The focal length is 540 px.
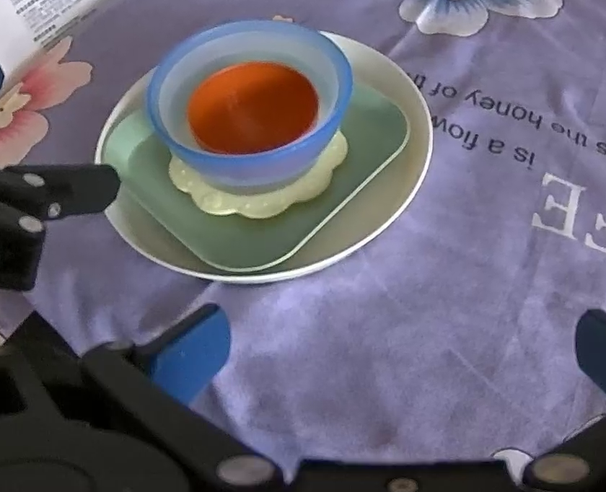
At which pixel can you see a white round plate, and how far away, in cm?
[381, 212], 25.2 cm

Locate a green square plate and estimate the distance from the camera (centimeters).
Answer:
(367, 139), 28.8 centimeters

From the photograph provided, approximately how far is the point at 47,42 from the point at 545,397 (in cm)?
47.4

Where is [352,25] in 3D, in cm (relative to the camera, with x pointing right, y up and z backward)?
(3.3, 16.1, -36.9)

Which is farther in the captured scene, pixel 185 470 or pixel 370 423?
pixel 370 423

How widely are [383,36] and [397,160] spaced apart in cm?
13.6

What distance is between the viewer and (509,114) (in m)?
0.308

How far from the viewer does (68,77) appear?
374 mm

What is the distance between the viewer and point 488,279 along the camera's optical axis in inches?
9.93

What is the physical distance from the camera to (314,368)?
0.235 meters

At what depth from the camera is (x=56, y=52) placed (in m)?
0.397

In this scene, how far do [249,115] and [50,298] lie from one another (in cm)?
14.6

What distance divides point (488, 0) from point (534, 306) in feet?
0.882

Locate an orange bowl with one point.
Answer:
(252,110)

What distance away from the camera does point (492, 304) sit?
0.802 feet

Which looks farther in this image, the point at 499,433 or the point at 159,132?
the point at 159,132

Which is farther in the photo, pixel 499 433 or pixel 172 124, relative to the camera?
pixel 172 124

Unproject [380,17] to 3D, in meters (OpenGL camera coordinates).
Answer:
(0.055, 0.170, -0.373)

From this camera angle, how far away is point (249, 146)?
0.845 feet

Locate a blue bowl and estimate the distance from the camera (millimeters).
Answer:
(252,161), 236 millimeters

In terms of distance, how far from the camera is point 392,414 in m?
0.221

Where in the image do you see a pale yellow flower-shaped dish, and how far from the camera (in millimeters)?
(252, 202), 269 millimeters
